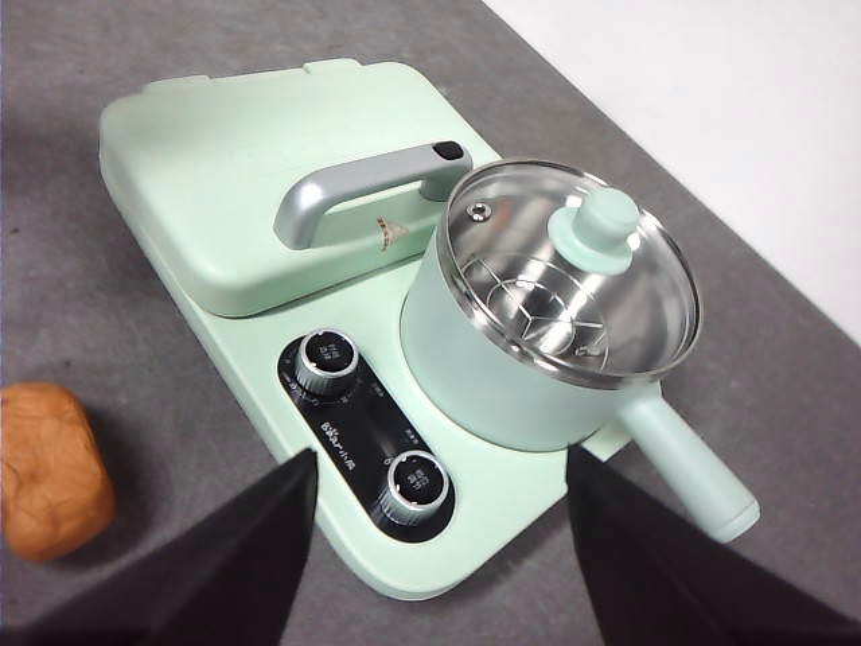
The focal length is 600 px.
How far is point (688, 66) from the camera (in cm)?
66.7
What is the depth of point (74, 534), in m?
0.281
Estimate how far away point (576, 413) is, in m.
0.326
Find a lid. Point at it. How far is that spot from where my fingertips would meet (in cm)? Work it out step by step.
Where the fingertips would meet: at (446, 466), depth: about 12.3 cm
Lid: at (554, 310), depth: about 39.7 cm
Ahead = object depth - fingertip depth = 39.7 - 12.3 = 27.4 cm
Right of the fingertips: about 7.3 cm
Down from the fingertips: about -3.7 cm
Straight-line distance = sqrt(ahead^2 + right^2 + down^2) = sqrt(27.4^2 + 7.3^2 + (-3.7)^2) = 28.6 cm
